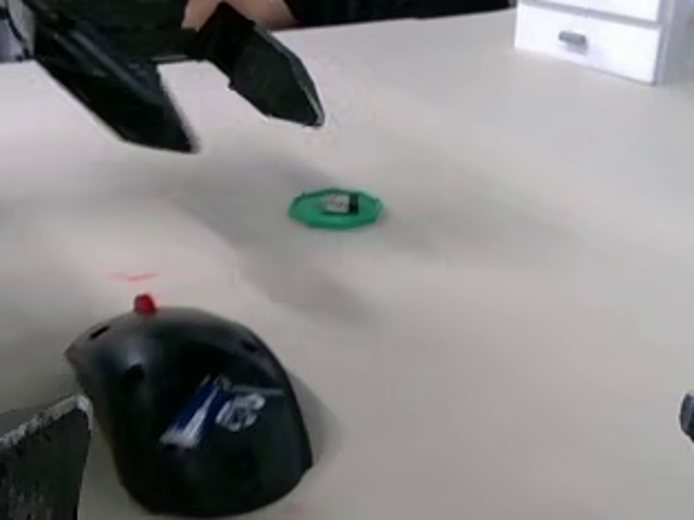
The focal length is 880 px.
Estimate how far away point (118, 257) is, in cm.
41.0
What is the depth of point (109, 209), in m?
0.463
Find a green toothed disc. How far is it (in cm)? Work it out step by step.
Pixel: (337, 206)
Opposite edges: (290, 209), (383, 209)
Size in the image = 383 - 290 = 93 px
Real size ~ 4.7 cm
Distance from the camera = focal length * real size / size in the image = 880 * 4.7 / 93 = 44.5 cm
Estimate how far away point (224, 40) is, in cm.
36.9
